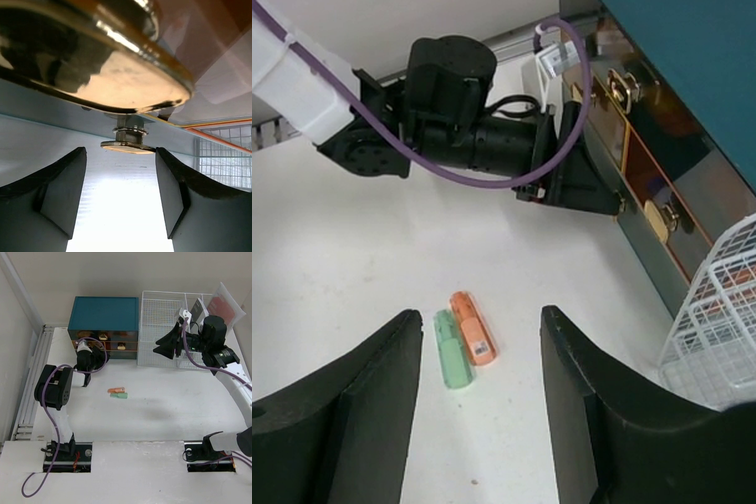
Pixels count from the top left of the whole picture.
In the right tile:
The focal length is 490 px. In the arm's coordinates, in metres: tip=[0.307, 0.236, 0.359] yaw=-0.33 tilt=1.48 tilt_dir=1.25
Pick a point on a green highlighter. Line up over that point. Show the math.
Green highlighter: pixel (452, 348)
Where the gripper would land: (530, 495)
Offset right in the picture ≈ -0.071 m
Offset up in the picture ≈ 0.134 m
Picture right, in the arm's axes = (cos(yaw), sin(yaw)) = (cos(-0.33), sin(-0.33)) = (0.946, -0.324)
Picture up, in the arm's axes = (-sin(yaw), cos(yaw)) = (0.324, 0.946)
Move = offset right · picture right + offset up · picture up = -0.071 · (0.946, -0.324) + 0.134 · (0.324, 0.946) = (-0.024, 0.150) m
New position = tip + move = (0.307, 0.236) + (-0.024, 0.150) = (0.283, 0.386) m
Distance to move = √((-0.024)² + 0.150²) = 0.152 m
Lined up to begin with (within 0.02 m)? 0.152 ≥ 0.02, so no
